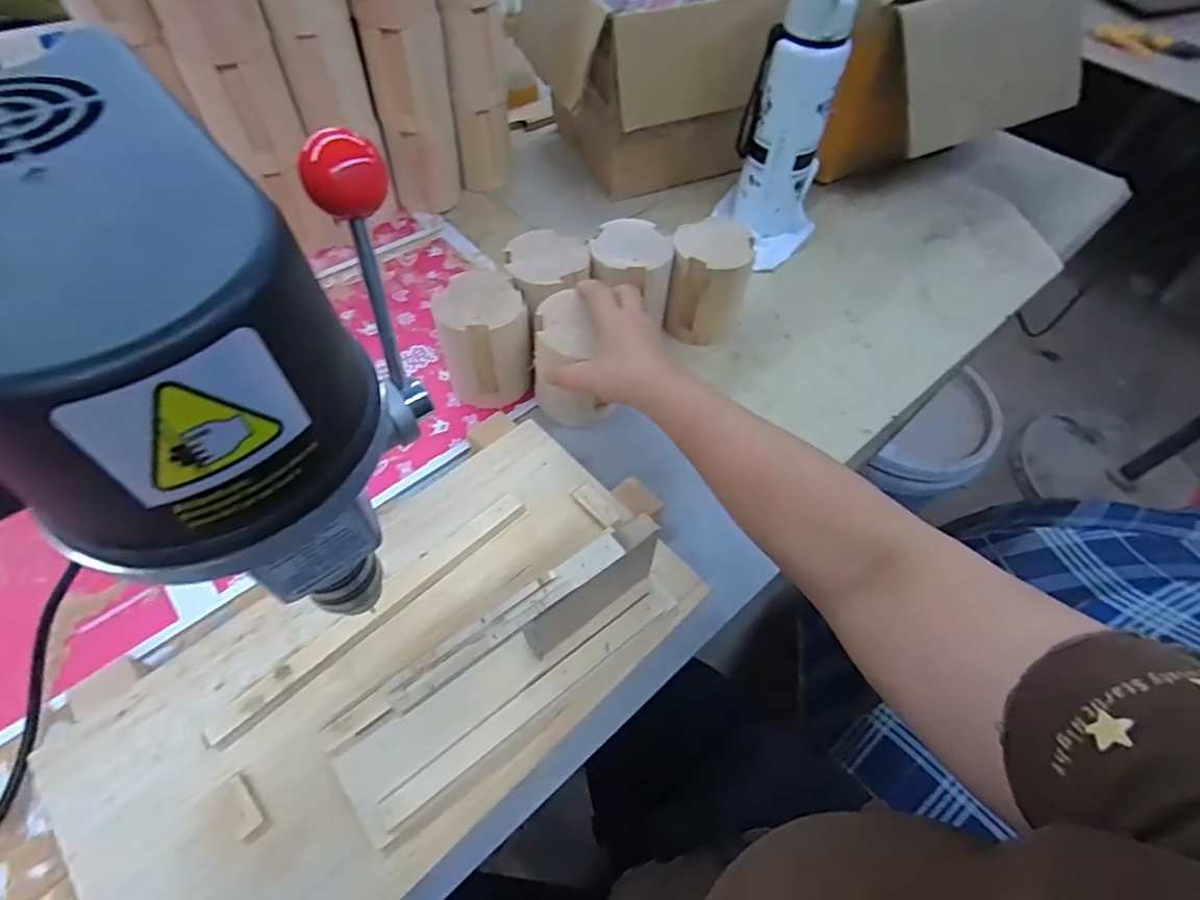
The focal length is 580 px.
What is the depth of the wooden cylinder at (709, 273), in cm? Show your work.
Edge pixels: (717, 217), (702, 346)
True size: about 12.8 cm
Size in pixels = sqrt((717 - 702)^2 + (346 - 217)^2) = 130 px
Distance = focal length * true size / size in pixels = 580 * 12.8 / 130 = 57.1 cm
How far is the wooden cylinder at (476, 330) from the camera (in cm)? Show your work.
Edge pixels: (469, 270), (504, 408)
True size: about 13.0 cm
Size in pixels = sqrt((504 - 469)^2 + (408 - 270)^2) = 142 px
Distance = focal length * true size / size in pixels = 580 * 13.0 / 142 = 53.1 cm
